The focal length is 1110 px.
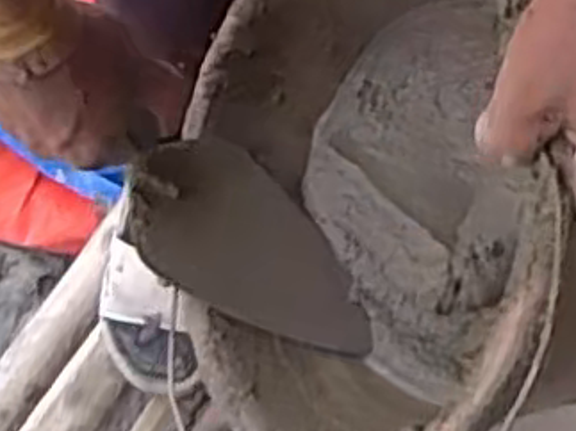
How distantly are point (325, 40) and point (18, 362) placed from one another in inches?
21.19

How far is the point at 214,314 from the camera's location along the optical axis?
1.970 ft

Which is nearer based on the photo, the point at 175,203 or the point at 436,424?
the point at 436,424

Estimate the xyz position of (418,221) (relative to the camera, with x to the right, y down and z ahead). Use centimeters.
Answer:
(6.8, 0.3, 57.9)

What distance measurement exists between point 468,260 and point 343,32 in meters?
0.153

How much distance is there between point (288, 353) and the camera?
0.600 meters

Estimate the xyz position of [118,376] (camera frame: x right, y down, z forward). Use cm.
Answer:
(-15.7, 14.9, 103.9)

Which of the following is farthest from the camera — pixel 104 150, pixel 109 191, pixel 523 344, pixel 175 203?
pixel 109 191

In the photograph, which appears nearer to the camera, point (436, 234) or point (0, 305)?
point (436, 234)

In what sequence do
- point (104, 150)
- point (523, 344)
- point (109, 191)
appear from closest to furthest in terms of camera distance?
point (523, 344) < point (104, 150) < point (109, 191)

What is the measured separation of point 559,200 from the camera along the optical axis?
1.333ft

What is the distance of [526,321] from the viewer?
41.5 cm

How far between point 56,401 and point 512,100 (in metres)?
0.728

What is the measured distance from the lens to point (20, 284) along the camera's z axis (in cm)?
227.7

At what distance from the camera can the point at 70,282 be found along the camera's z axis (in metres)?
1.044

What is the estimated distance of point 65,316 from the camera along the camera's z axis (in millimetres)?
1044

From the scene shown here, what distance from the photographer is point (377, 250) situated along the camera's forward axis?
0.592m

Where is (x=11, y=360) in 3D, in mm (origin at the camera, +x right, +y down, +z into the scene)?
(-253, 133, 1026)

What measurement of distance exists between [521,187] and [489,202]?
0.75 inches

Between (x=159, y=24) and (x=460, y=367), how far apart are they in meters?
0.253

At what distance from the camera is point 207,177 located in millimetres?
621

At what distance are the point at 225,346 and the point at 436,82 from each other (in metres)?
0.186
